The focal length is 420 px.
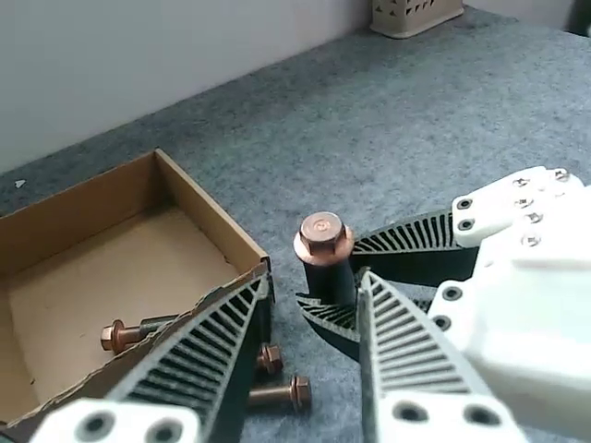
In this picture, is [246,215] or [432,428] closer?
[432,428]

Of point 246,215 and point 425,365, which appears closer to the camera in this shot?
point 425,365

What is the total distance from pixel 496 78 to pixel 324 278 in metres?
0.441

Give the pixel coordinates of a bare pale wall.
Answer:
[138, 55]

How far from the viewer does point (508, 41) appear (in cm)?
54.5

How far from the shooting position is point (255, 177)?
380 mm

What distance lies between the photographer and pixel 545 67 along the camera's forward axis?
49.0cm

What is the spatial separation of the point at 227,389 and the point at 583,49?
24.55 inches

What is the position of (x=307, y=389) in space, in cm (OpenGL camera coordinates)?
(0.7, -9.0, -22.4)

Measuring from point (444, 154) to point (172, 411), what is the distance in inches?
14.20

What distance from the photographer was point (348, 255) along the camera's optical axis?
0.452ft

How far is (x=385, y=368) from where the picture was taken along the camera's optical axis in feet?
0.286

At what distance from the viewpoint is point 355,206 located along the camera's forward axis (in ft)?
1.127

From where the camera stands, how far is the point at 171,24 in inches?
17.34

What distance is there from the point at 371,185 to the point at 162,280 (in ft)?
0.615

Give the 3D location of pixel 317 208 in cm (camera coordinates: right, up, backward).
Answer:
(1.9, 1.2, -34.5)

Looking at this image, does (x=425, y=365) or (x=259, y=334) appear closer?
(x=425, y=365)

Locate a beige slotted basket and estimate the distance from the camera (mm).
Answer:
(416, 14), 569 mm

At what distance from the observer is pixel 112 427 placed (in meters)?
0.072
